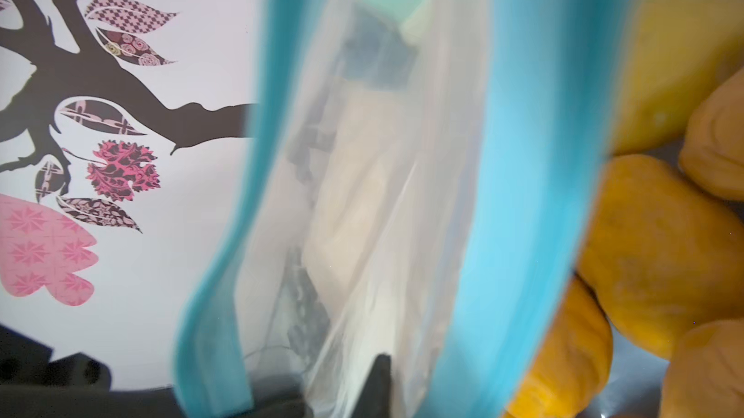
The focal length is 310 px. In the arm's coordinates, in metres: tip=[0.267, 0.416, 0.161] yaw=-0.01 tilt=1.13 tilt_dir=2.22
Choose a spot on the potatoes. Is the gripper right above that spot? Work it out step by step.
Potatoes: pixel (667, 252)
Spot straight below the gripper: (535, 353)
Gap right in the image ≈ 0.049 m
Gap up in the image ≈ 0.037 m
Image right, in the arm's axes = (cos(yaw), sin(yaw)) = (cos(-0.01), sin(-0.01)) = (1.000, -0.010)
Image up, in the arm's axes = (-sin(yaw), cos(yaw)) = (0.010, 1.000)
Move = gap right * image right + gap up * image up = 0.049 * (1.000, -0.010) + 0.037 * (0.010, 1.000) = (0.049, 0.037) m
Goal = tip + move = (0.267, 0.416) + (0.049, 0.037) = (0.316, 0.453) m
Length of the move = sqrt(0.049^2 + 0.037^2) = 0.061 m
Lined up (within 0.02 m)? 0.061 >= 0.02, so no
